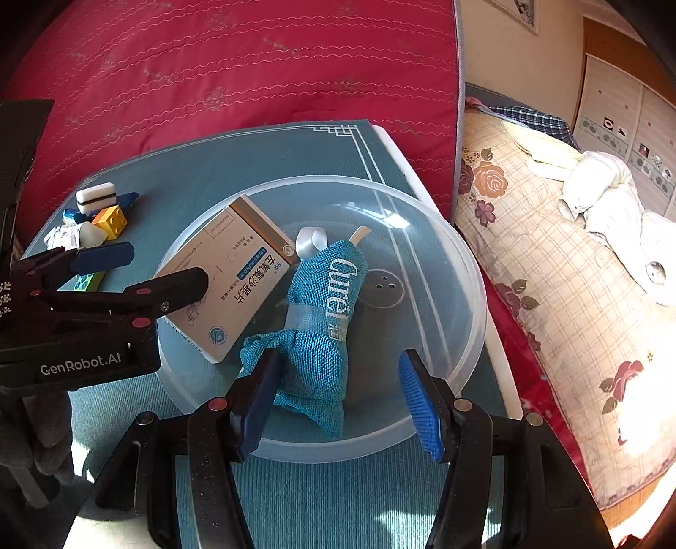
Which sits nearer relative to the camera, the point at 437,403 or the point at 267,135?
the point at 437,403

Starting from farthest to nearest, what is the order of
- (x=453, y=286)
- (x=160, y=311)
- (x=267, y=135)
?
1. (x=267, y=135)
2. (x=453, y=286)
3. (x=160, y=311)

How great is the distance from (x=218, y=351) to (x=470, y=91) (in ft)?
5.79

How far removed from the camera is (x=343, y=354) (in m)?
0.12

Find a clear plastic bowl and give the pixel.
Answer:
[477, 274]

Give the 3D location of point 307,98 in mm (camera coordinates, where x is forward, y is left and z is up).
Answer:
(474, 69, 427)

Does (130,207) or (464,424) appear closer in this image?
(464,424)

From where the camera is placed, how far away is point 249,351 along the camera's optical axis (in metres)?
0.12

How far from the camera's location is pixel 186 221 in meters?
0.25

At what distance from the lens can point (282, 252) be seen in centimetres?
17.4

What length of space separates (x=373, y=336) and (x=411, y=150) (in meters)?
0.58

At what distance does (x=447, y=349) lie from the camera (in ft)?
0.51

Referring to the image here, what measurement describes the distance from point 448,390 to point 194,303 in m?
0.13

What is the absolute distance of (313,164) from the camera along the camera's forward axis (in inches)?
12.80

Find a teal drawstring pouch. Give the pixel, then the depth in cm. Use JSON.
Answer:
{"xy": [325, 321], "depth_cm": 12.3}

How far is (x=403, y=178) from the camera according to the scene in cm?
30.2

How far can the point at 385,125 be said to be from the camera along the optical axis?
1.755ft

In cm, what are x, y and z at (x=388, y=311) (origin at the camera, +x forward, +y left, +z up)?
(17.8, -3.5, -1.6)

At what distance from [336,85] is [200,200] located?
1.420ft
